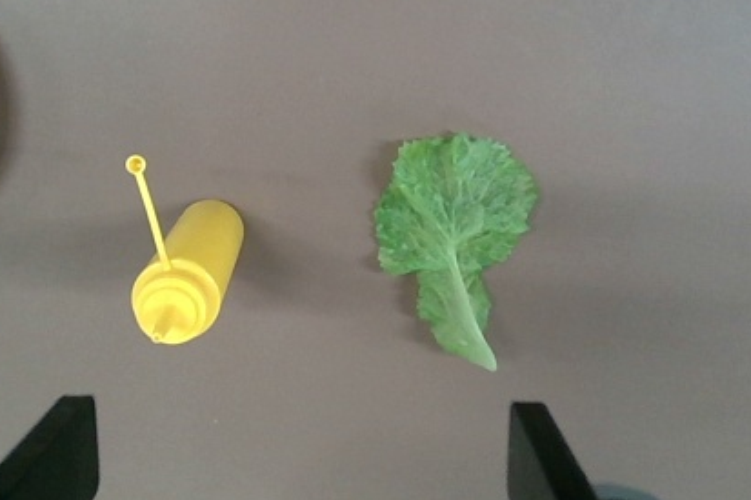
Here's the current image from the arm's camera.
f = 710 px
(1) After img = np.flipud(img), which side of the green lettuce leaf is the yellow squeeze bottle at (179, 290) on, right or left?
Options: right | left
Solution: left
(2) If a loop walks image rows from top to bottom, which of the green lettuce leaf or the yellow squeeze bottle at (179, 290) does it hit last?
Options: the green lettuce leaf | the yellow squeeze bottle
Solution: the yellow squeeze bottle
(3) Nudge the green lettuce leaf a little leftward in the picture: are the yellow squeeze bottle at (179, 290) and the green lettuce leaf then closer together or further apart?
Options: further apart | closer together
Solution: closer together
